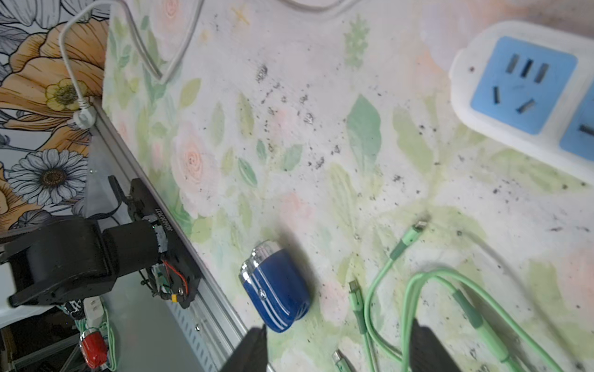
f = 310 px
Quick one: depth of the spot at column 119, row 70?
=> 53.0cm
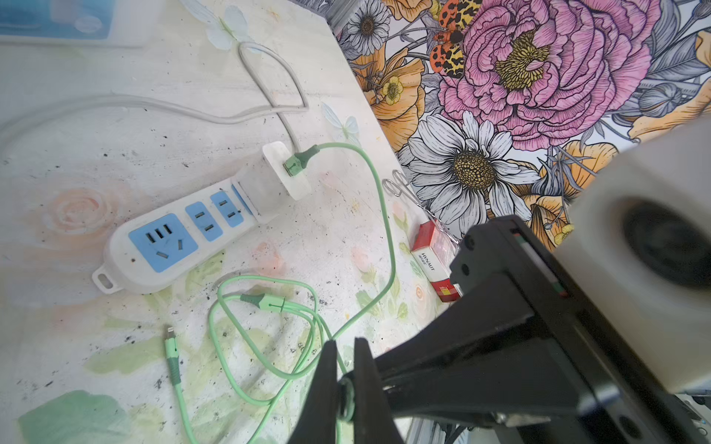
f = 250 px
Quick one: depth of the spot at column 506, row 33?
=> 52.4cm
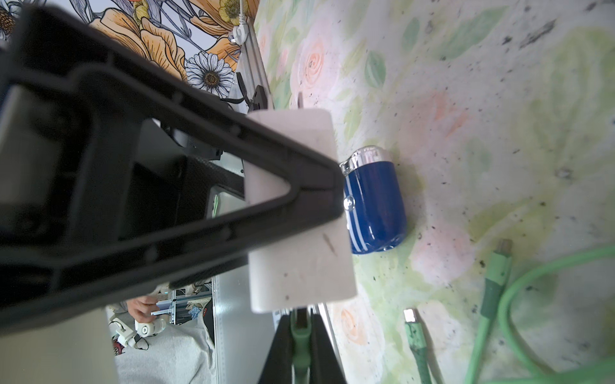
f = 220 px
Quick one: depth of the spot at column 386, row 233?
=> 14.2cm
